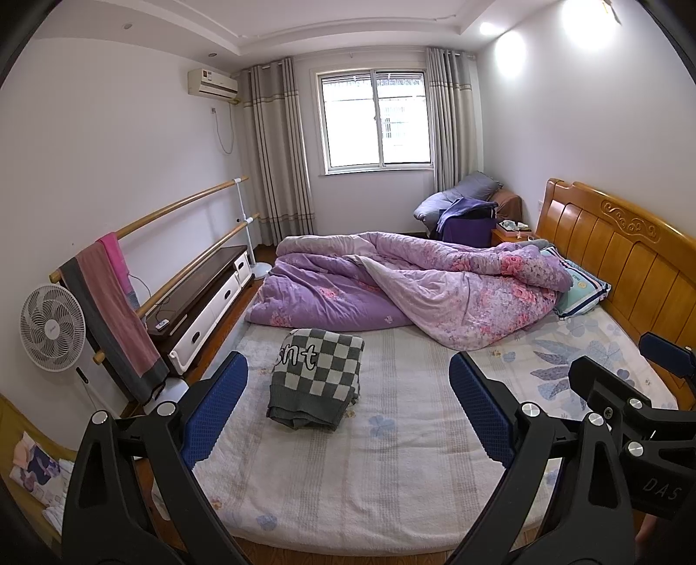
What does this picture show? A bedroom seen past dark gripper jaws, with a large bed holding a rumpled floral quilt and a folded checkered item, a fan and a ballet-style rail on the left, and a window at the back.
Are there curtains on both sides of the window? Yes, on both sides
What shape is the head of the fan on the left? Round
For my depth test, please say which of the crumpled purple floral quilt at (413, 287) and pixel (371, 457) is the farther object. The crumpled purple floral quilt at (413, 287).
